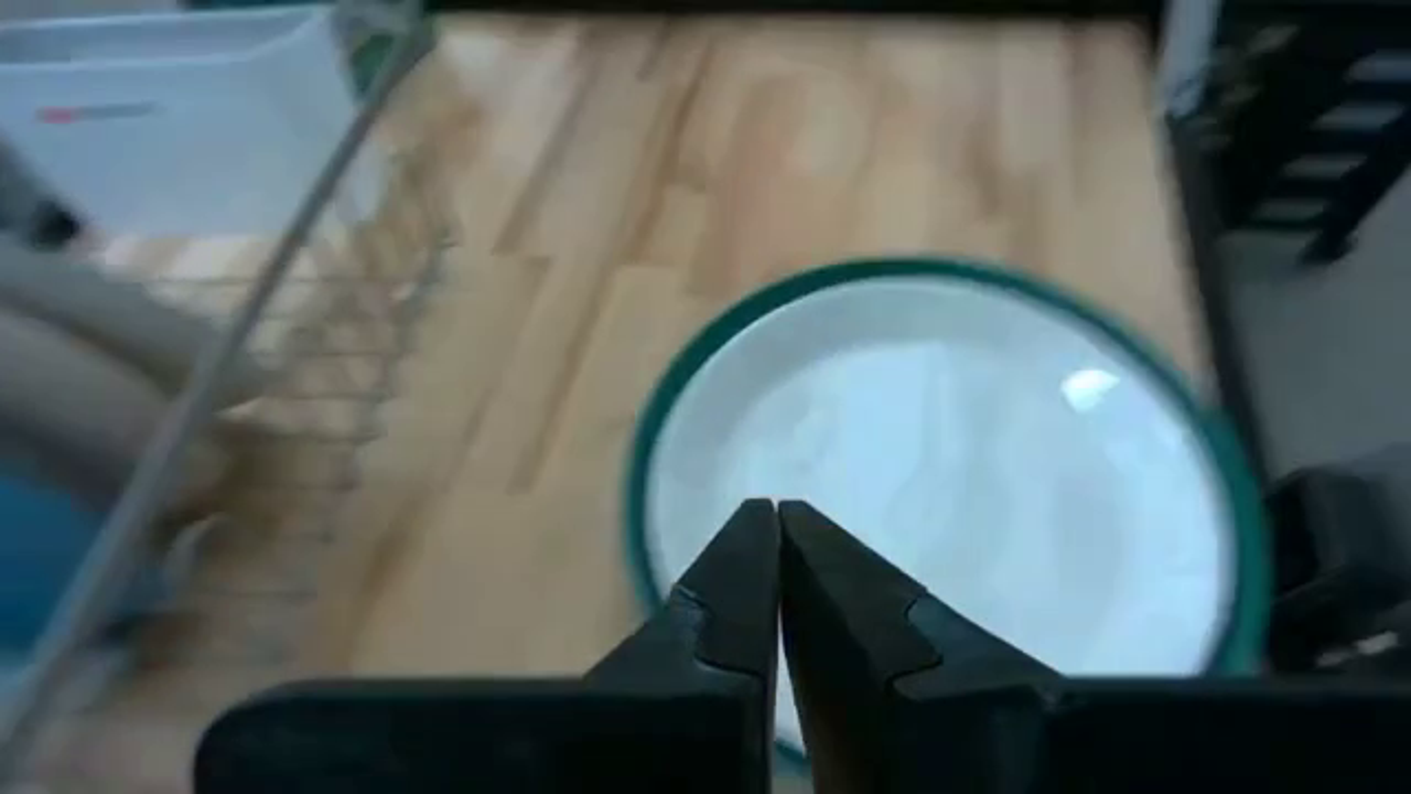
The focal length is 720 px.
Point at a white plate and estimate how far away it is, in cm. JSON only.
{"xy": [909, 393], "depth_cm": 33.7}
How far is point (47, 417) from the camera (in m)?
0.24
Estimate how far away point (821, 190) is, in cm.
44.7
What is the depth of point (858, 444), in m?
0.33
